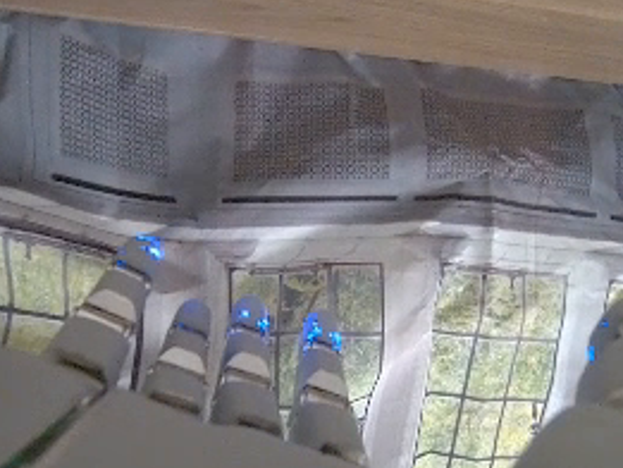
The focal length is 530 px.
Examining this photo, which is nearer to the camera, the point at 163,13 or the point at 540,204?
the point at 163,13

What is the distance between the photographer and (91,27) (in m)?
0.55

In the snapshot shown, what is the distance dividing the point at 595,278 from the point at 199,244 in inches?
17.83

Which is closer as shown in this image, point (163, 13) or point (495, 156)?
point (163, 13)

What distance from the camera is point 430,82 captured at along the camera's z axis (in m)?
0.62

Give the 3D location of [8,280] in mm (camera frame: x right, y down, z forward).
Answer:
(-297, 44, 515)

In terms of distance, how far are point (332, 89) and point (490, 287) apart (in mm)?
262

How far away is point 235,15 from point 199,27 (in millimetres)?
52

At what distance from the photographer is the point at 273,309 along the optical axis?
55.5 centimetres

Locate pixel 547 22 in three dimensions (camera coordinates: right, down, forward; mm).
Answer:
(210, -170, 498)

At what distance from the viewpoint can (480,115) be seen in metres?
0.61

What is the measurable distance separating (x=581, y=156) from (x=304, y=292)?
35.3 cm

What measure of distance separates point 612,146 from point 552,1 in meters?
0.26

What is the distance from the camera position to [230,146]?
1.889 ft

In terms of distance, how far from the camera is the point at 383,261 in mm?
559

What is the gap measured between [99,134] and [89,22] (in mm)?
98

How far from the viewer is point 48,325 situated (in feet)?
1.71

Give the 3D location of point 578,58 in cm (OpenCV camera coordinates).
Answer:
(28.1, -16.7, 58.6)

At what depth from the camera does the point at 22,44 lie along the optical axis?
1.759 feet

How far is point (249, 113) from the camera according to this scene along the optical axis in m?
0.58
